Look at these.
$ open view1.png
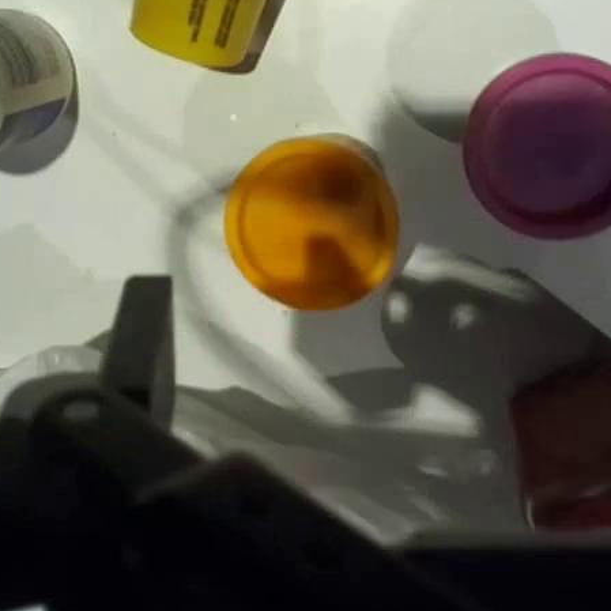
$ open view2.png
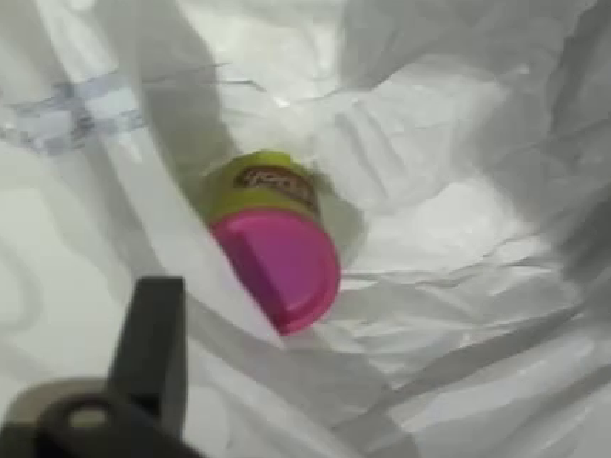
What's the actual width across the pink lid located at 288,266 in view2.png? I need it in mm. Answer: around 32 millimeters
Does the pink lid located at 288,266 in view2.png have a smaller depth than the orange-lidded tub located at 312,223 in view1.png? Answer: no
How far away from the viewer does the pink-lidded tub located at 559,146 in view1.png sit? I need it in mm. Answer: around 280 millimeters
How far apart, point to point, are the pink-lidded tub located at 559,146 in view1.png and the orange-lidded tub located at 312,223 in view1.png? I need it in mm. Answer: around 73 millimeters
